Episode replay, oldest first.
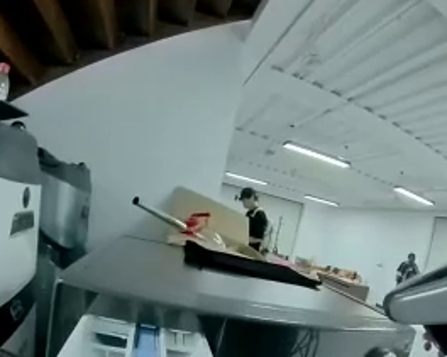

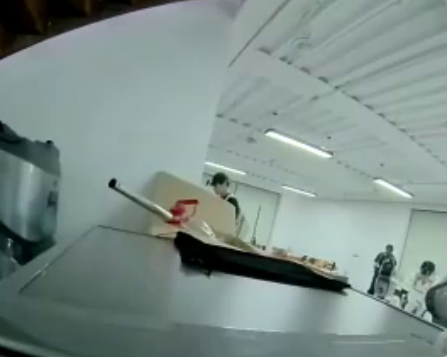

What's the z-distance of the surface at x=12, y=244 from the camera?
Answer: 69 centimeters
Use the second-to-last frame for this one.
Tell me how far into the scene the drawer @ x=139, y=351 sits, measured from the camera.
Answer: 23 centimeters
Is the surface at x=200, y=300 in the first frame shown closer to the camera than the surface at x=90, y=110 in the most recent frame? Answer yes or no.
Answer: yes
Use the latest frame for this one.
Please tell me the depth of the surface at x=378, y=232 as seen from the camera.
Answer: 508 centimeters
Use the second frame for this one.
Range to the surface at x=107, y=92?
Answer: 137 centimeters
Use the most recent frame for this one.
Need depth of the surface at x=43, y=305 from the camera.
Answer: 12 centimeters
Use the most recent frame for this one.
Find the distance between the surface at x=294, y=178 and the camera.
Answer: 526 centimeters
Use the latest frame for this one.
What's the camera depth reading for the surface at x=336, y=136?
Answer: 367 centimeters
